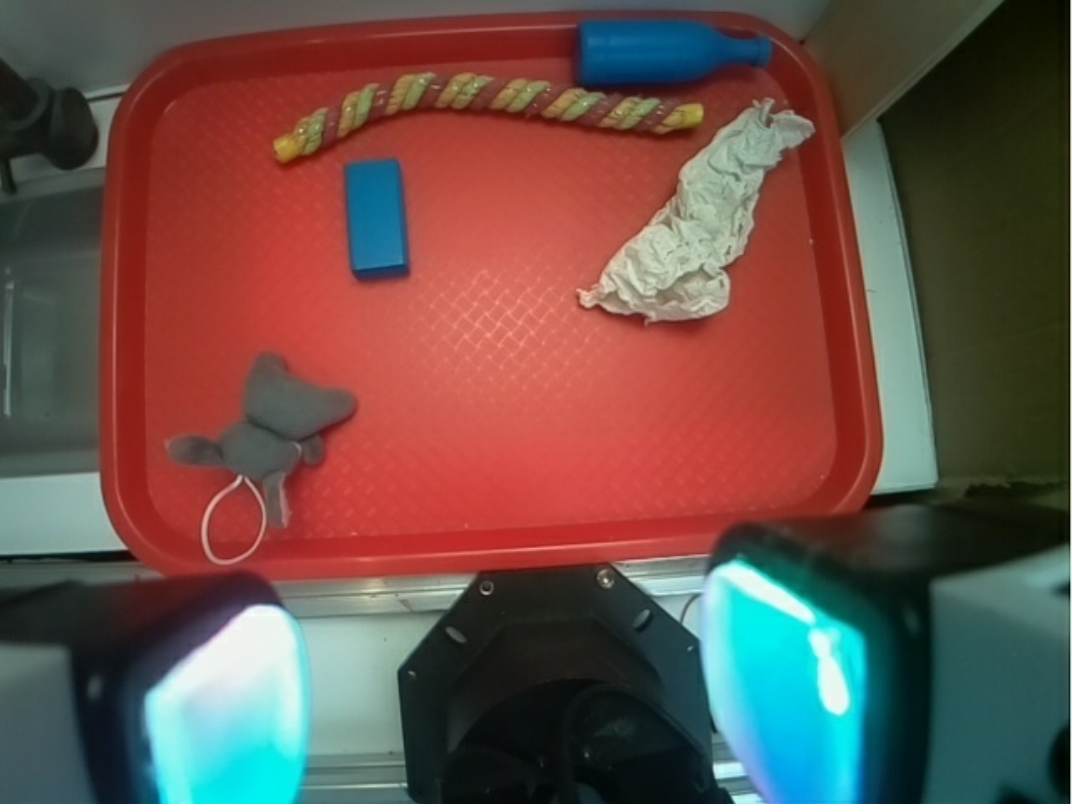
### what is distance of the blue block to the camera
about 27.9 cm

### width check, the blue block vs 7.2 cm: is it wider
Reply YES or NO.
NO

### real length of the blue block?
about 6.2 cm

### The gray plush animal is how far from the camera?
about 26.1 cm

